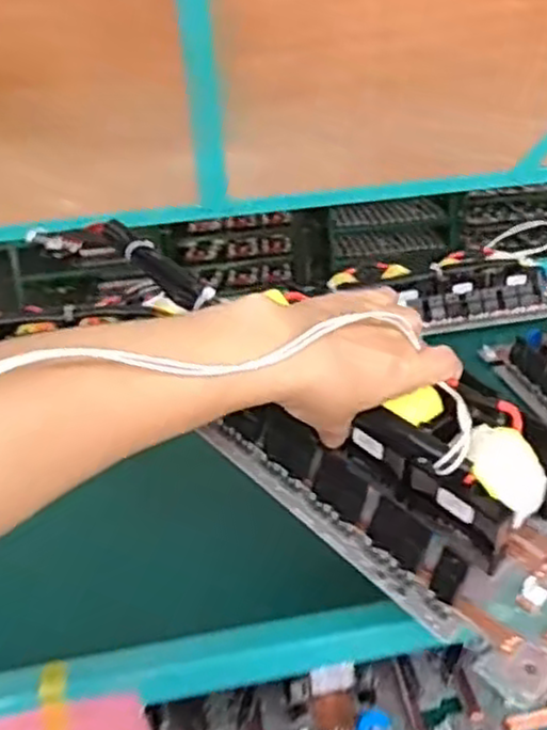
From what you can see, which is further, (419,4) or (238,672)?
(419,4)

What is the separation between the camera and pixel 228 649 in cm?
42.9

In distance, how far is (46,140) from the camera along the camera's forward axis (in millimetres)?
750

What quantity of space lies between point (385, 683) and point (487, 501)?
0.739 ft

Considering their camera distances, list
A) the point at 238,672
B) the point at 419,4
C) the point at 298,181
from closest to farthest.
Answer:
the point at 238,672 → the point at 419,4 → the point at 298,181

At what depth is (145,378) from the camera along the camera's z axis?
29.4cm

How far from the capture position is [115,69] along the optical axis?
0.742m

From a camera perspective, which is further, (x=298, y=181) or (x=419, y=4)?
(x=298, y=181)

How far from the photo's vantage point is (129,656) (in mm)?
422

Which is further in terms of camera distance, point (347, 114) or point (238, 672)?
point (347, 114)

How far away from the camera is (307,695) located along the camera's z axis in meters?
0.524

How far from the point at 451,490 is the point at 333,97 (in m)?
0.548

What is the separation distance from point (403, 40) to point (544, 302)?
31.1 centimetres

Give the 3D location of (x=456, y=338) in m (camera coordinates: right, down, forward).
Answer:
(0.185, -0.028, 0.776)

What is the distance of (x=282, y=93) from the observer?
79.2cm

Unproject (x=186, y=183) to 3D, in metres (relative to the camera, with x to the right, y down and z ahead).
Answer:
(-0.097, -0.207, 0.879)

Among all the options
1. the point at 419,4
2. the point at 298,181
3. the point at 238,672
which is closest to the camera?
the point at 238,672

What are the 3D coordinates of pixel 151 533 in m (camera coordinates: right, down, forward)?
(-0.082, 0.114, 0.564)

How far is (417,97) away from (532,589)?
23.65 inches

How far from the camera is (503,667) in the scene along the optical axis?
34.4 centimetres

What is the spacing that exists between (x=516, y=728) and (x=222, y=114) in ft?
1.958

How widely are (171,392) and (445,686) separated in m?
0.347

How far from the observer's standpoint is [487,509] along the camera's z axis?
1.220ft
